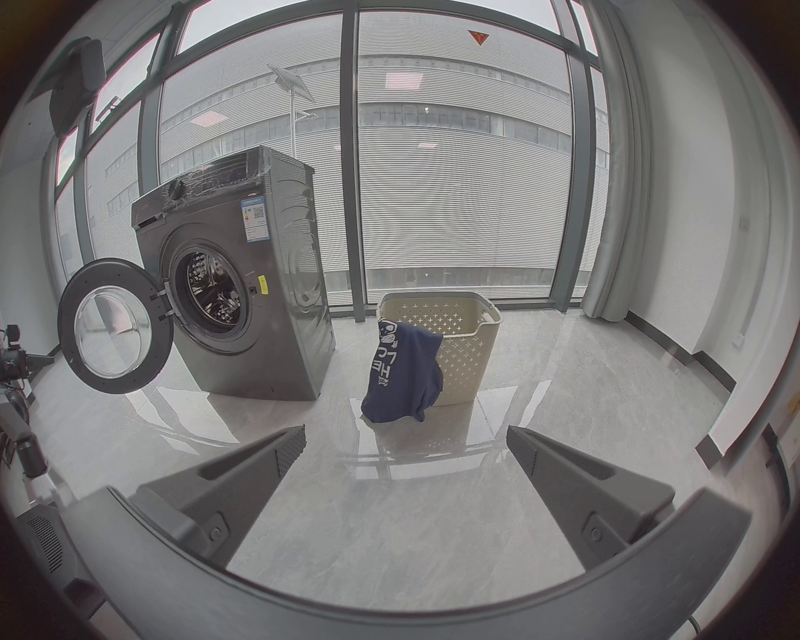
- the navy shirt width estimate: 22.8 centimetres.
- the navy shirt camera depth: 60.5 centimetres.
